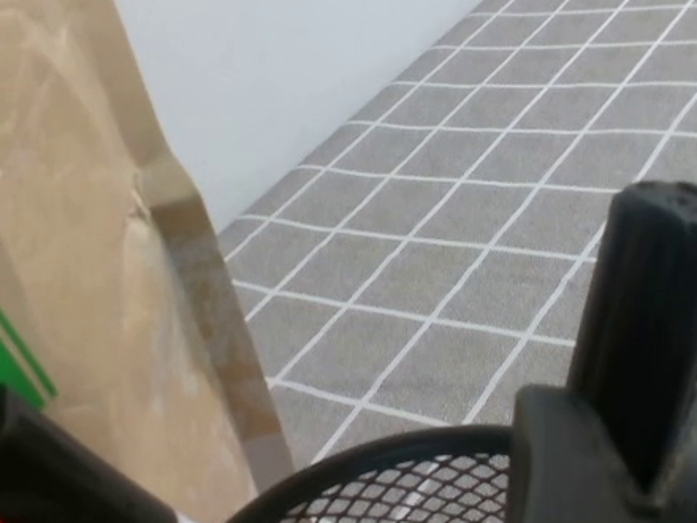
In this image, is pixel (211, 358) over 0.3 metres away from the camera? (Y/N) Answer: N
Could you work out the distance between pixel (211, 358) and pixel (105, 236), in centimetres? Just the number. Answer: 4.5
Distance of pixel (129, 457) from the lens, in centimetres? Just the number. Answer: 14.6
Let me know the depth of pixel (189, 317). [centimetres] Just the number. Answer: 18.1
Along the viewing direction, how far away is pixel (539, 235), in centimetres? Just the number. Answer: 38.4
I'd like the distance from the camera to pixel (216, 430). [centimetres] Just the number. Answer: 18.3
